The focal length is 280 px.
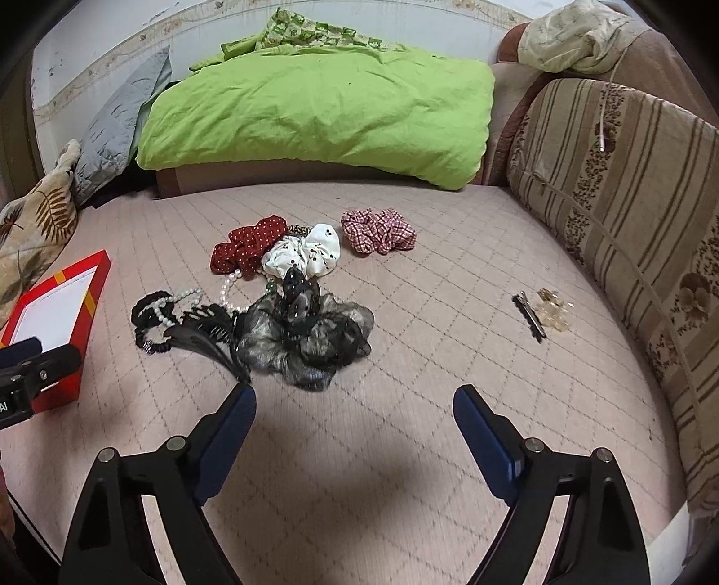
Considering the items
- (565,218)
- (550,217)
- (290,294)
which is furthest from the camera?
(550,217)

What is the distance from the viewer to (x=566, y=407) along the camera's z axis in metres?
0.179

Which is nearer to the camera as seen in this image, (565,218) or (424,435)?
(424,435)

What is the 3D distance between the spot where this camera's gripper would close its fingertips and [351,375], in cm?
8.7

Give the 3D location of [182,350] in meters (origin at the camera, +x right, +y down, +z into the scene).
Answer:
(-0.165, 0.038, 0.224)

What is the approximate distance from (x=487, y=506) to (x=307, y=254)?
0.270m

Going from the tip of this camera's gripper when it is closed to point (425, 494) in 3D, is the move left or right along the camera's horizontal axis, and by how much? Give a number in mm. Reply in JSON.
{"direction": "right", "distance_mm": 45}

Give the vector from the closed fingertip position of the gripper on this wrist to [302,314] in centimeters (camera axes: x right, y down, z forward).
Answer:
(-3.8, -3.4, 6.5)

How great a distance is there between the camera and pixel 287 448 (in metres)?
0.171

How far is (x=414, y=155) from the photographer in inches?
16.26

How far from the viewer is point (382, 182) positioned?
49.5 centimetres

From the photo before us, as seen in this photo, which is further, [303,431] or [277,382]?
[277,382]

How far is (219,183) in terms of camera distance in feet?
1.660

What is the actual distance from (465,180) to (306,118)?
308mm

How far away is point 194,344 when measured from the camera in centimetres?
21.6

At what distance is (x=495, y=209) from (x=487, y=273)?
0.218 m

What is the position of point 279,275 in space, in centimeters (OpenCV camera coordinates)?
(-7.8, -3.6, 27.4)

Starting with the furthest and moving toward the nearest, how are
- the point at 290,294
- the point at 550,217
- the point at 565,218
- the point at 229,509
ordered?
the point at 550,217, the point at 565,218, the point at 290,294, the point at 229,509

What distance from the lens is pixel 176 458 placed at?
6.0cm

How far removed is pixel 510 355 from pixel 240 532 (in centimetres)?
25.9

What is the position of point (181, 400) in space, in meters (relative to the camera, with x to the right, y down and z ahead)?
(-0.145, 0.074, 0.189)

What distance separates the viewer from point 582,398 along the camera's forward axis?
18.2 cm

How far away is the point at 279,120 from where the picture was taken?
374mm

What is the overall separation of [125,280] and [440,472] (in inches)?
17.07

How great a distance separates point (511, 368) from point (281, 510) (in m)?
0.214

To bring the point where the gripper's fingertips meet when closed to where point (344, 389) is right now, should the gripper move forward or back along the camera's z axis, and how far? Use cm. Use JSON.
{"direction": "forward", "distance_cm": 7.7}
